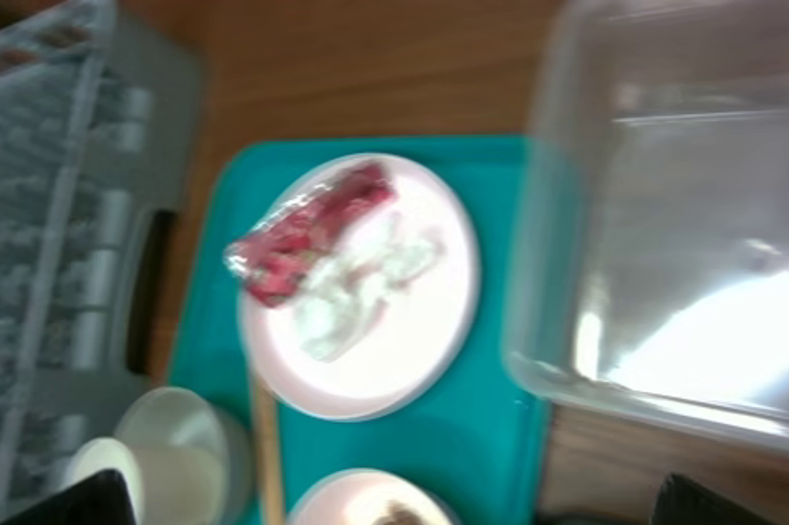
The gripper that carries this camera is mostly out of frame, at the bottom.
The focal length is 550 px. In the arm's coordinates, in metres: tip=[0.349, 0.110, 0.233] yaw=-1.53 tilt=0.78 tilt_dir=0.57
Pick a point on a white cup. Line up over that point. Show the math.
White cup: pixel (175, 473)
Going straight down, the gripper lands at: (580, 451)
Offset right in the picture ≈ -0.245 m
Offset up in the picture ≈ -0.019 m
Picture right, in the arm's axes = (cos(yaw), sin(yaw)) = (cos(-1.53), sin(-1.53)) = (0.041, -0.999)
Picture up, in the arm's axes = (-sin(yaw), cos(yaw)) = (0.999, 0.041)
Move = offset right × picture right + offset up × picture up = -0.245 × (0.041, -0.999) + (-0.019) × (0.999, 0.041) = (-0.029, 0.244) m
New position = tip + move = (0.349, 0.110) + (-0.029, 0.244) = (0.320, 0.354) m
Distance to move = √((-0.029)² + 0.244²) = 0.246 m
Already lined up (within 0.02 m)? 0.246 ≥ 0.02, so no
